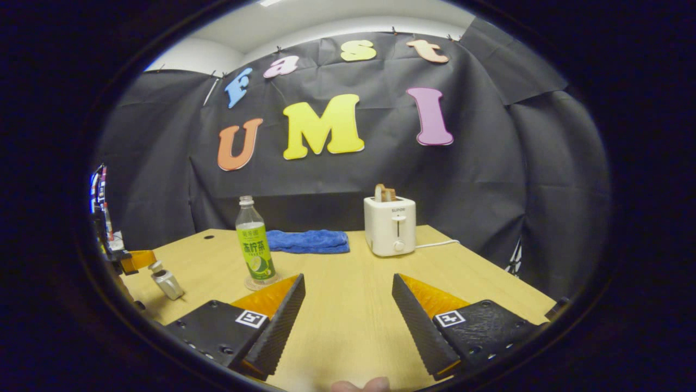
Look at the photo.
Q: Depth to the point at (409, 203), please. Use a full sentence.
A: The point at (409, 203) lies at roughly 16.7 in from the camera.
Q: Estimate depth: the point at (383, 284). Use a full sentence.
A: The distance from the camera to the point at (383, 284) comes out to 12.5 in.
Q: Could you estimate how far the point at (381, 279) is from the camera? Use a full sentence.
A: The distance between the lens and the point at (381, 279) is 13.3 in.
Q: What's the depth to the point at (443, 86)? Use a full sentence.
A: The point at (443, 86) is at a depth of 21.8 in.
